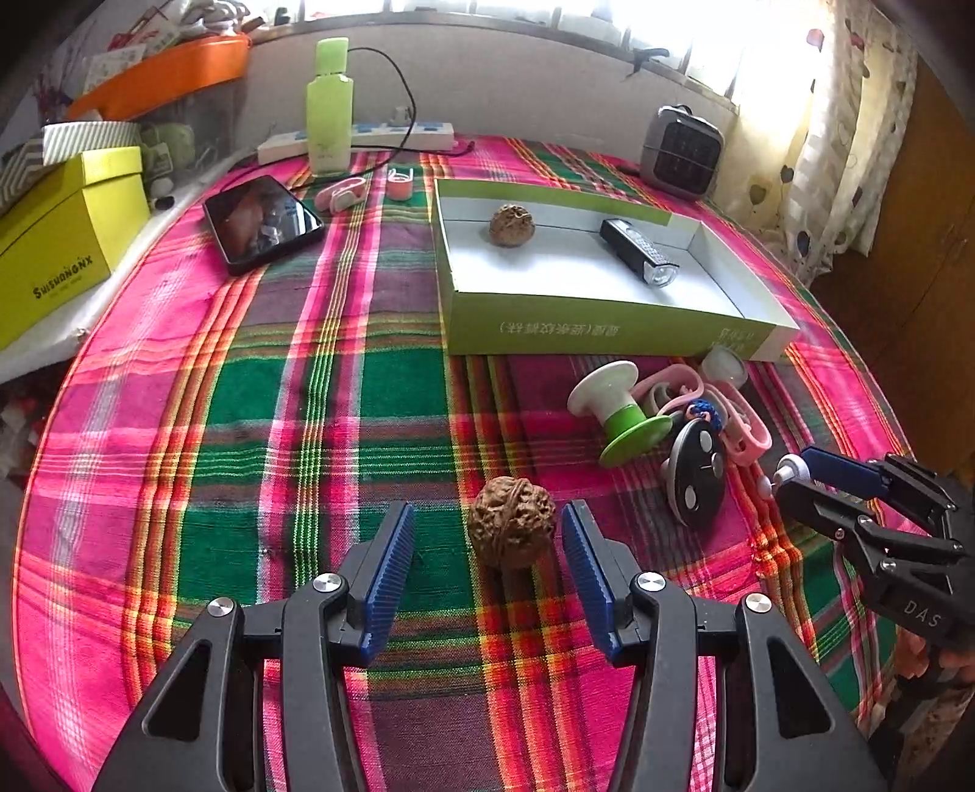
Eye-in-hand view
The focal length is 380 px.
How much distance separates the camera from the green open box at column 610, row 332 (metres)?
Approx. 0.173 metres
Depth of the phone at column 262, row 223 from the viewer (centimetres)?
Approx. 21.4 centimetres
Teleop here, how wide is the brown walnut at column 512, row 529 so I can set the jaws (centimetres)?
Approx. 2.7 centimetres
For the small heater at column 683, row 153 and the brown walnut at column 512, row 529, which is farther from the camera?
The small heater
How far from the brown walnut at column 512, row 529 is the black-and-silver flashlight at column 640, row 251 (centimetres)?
Approx. 21.3 centimetres
